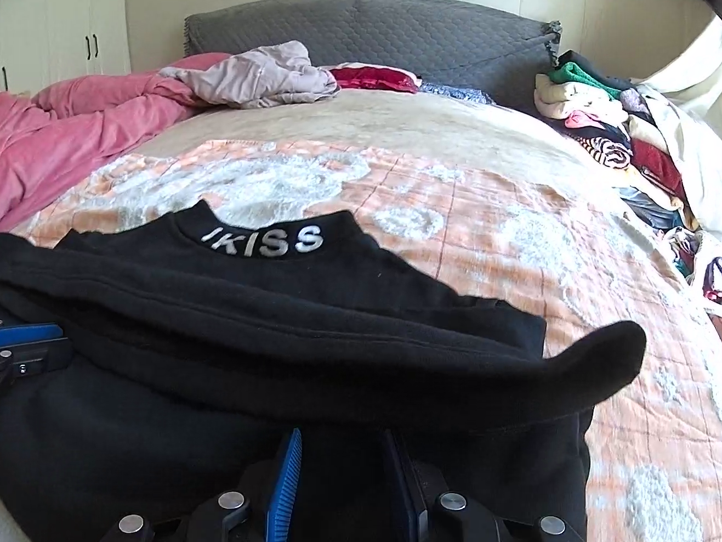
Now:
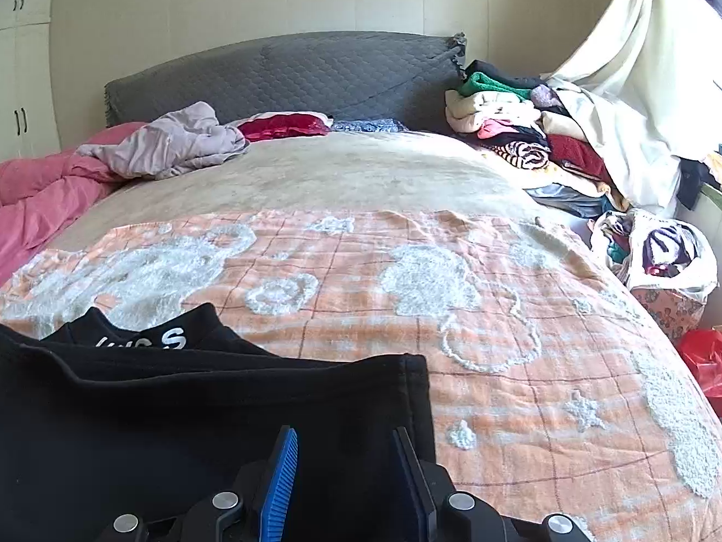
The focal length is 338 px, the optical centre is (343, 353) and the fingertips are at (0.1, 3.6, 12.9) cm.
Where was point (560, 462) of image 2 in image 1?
[651, 421]
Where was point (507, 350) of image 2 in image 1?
[611, 316]
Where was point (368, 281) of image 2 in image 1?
[490, 227]
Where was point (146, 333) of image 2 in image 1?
[274, 227]
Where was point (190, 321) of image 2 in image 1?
[328, 223]
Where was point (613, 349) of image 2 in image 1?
[688, 342]
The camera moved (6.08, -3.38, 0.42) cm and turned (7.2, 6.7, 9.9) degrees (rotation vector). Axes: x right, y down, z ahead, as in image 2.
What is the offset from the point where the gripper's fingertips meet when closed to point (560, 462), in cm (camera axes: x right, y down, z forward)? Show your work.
Match in image 1: (651, 421)
Lens distortion: too large to triangulate
Depth by eye ≈ 15.8 cm
Right of the camera ≈ 12.5 cm
Down from the camera ≈ 6.3 cm
Offset = (right, down, depth) - fingertips = (12.5, 6.3, 15.8) - (0.1, 3.6, 12.9) = (12.4, 2.7, 2.9) cm
Would the fingertips close on that exact spot? no
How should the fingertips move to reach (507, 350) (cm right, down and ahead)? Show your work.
Match in image 1: (611, 316)
Lens distortion: too large to triangulate
Depth by eye ≈ 22.7 cm
Right of the camera ≈ 12.1 cm
Down from the camera ≈ -0.2 cm
Offset = (right, down, depth) - fingertips = (12.1, -0.2, 22.7) - (0.1, 3.6, 12.9) = (12.0, -3.8, 9.8) cm
Would the fingertips close on that exact spot? no
